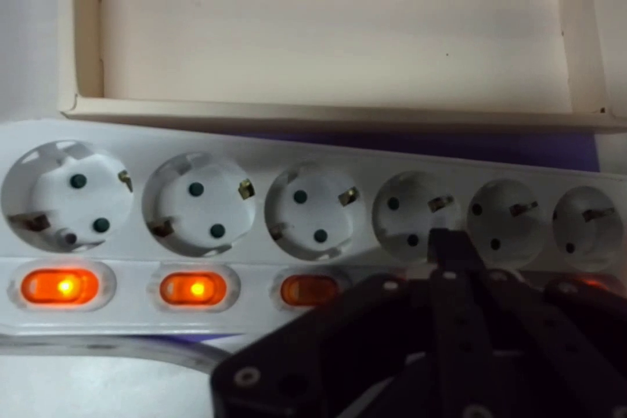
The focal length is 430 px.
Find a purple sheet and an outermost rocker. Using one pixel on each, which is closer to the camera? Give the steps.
Purple sheet: pixel (493, 148), depth: about 23.3 cm
Outermost rocker: pixel (60, 285), depth: about 14.2 cm
Depths: 14.2 < 23.3
Closer: outermost rocker
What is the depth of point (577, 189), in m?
0.195
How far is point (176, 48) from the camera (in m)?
0.194
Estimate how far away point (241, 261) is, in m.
0.157
